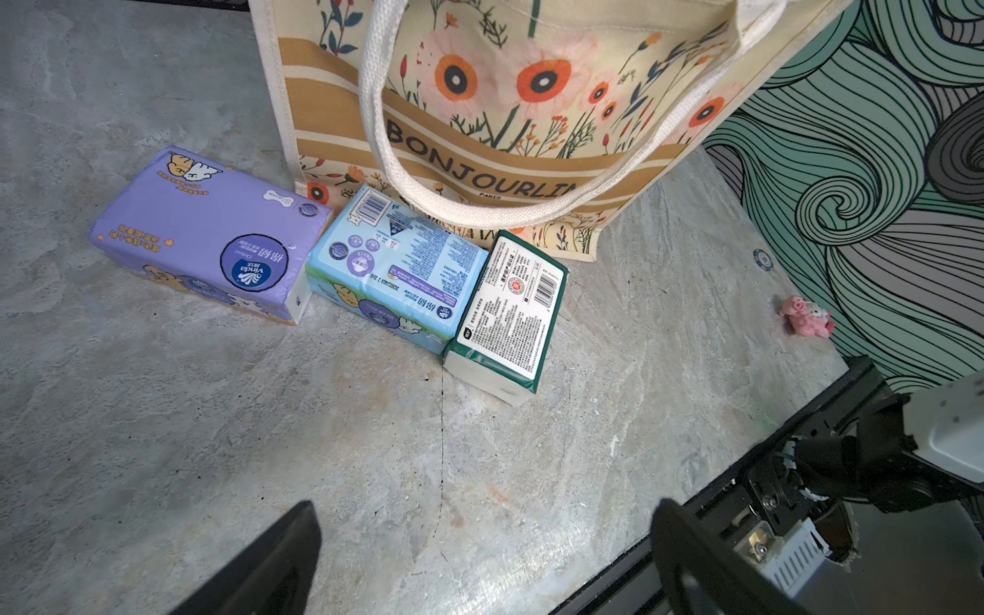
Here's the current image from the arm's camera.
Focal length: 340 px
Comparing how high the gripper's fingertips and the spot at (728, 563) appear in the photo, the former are higher.
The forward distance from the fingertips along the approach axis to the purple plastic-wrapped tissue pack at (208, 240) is 202 millimetres.
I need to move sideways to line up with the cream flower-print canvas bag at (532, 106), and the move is 31 millimetres to the right.
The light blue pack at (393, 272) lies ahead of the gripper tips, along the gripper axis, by 225 millimetres.
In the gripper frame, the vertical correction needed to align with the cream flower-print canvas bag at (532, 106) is 100 millimetres up.
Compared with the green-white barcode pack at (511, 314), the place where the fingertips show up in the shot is lower.
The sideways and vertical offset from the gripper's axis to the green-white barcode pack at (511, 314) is 25 millimetres to the right and 58 millimetres down.
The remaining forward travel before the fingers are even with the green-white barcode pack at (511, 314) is 225 millimetres.
